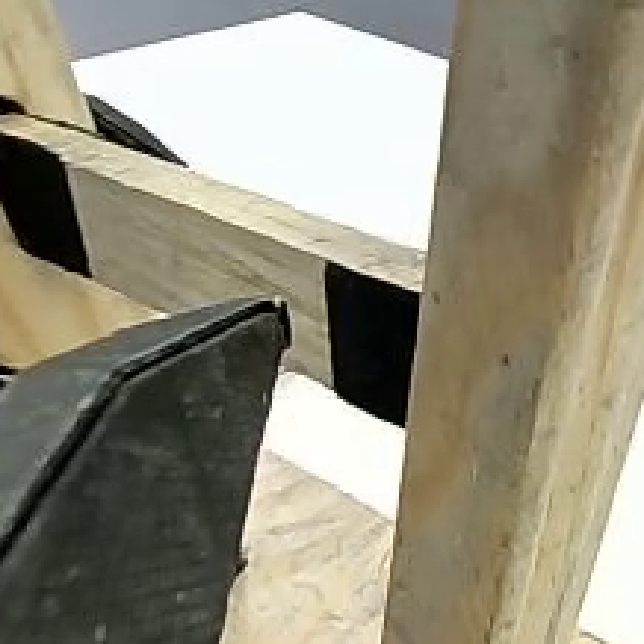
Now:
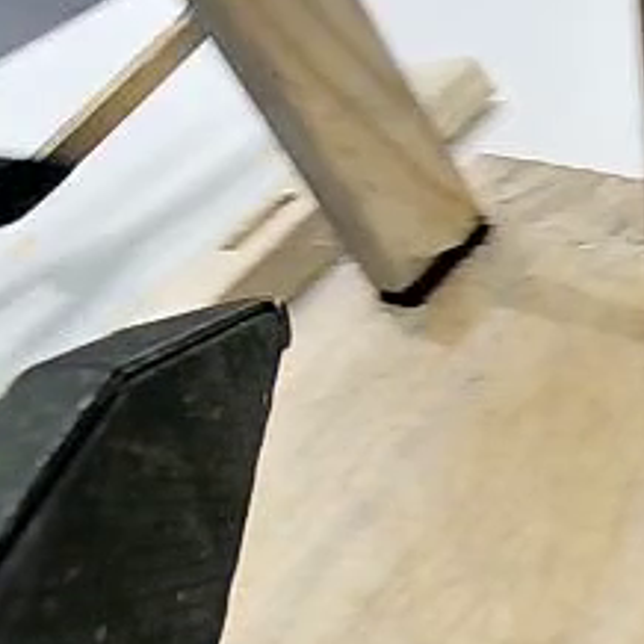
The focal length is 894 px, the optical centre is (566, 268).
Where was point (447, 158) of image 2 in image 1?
hidden
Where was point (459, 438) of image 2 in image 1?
out of view
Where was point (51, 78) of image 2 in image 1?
out of view
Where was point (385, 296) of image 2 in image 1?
hidden
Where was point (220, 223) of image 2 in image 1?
hidden
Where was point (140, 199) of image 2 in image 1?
out of view
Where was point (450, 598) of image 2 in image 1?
out of view
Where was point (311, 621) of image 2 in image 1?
out of view
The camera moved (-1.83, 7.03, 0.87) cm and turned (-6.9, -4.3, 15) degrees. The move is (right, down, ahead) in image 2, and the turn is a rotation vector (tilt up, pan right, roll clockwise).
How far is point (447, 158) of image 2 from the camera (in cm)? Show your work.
In image 1: hidden, so can't triangulate
Estimated depth ≈ 23.7 cm
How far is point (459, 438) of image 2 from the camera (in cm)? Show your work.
In image 1: out of view, so can't triangulate
Estimated depth ≈ 19.1 cm
